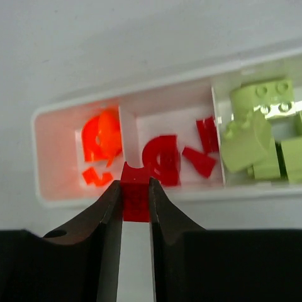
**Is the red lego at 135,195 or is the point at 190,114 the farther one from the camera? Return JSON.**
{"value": "point at 190,114"}

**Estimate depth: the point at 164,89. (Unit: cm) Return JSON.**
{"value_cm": 20.7}

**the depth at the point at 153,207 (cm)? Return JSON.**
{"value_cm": 10.3}

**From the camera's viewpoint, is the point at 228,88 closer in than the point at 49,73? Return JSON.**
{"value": true}

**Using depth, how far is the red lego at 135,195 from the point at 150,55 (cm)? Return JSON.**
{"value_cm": 18.7}

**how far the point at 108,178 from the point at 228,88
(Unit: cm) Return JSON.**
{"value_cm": 15.2}

